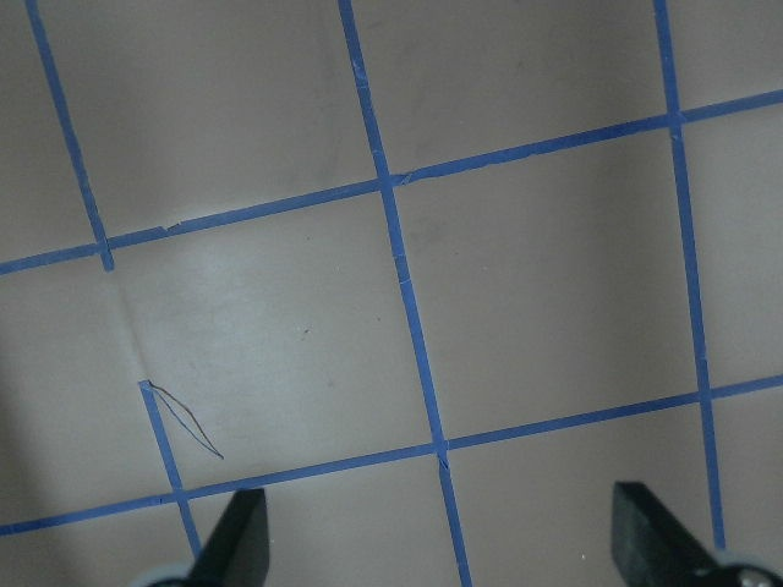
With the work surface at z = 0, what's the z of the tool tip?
approx. 332 mm
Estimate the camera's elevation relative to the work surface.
approx. 478 mm
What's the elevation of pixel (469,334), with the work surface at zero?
approx. 0 mm
